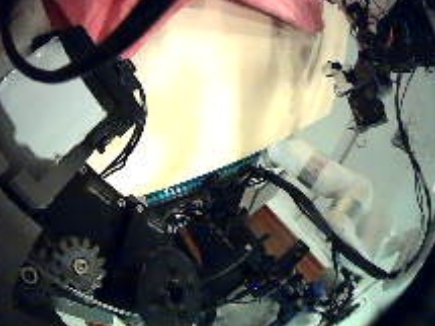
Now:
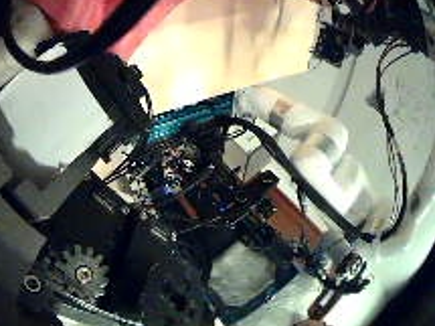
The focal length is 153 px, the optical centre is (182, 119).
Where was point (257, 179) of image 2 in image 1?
[291, 252]
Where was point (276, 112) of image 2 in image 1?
[308, 169]
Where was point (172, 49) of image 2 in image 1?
[218, 107]
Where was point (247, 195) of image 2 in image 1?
[280, 270]
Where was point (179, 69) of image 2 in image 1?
[220, 131]
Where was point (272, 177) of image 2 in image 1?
[304, 248]
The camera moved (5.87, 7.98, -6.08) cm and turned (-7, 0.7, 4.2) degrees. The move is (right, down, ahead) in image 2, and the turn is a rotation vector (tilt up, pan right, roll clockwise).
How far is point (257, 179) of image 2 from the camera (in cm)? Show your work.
Match in image 1: (291, 252)
Lens distortion: too large to triangulate
Depth by eye ≈ 25.5 cm
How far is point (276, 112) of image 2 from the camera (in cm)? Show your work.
Match in image 1: (308, 169)
Lens distortion: too large to triangulate
Depth by eye ≈ 35.4 cm
